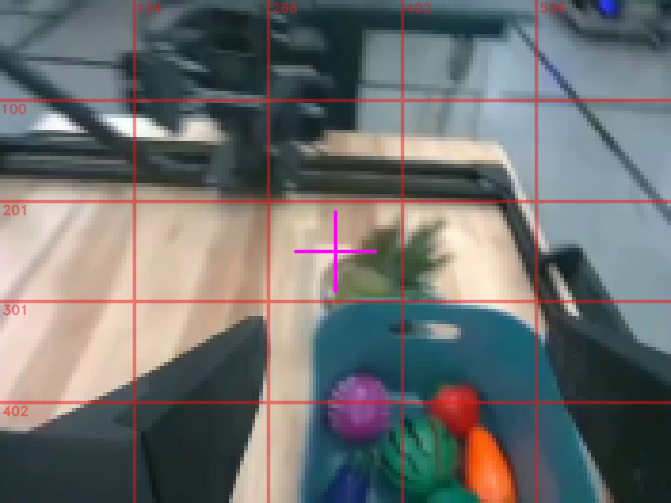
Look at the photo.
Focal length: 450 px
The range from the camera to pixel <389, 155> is 28 inches.
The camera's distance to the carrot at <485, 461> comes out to 14 inches.
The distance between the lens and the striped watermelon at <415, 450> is 13 inches.
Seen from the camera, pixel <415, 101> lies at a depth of 108 inches.
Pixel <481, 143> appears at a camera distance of 30 inches.
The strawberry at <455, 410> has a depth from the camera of 15 inches.
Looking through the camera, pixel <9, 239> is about 22 inches away.
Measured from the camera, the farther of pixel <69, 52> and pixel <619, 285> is pixel <69, 52>.
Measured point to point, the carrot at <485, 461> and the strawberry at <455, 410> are 2 inches apart.
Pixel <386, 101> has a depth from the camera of 107 inches.
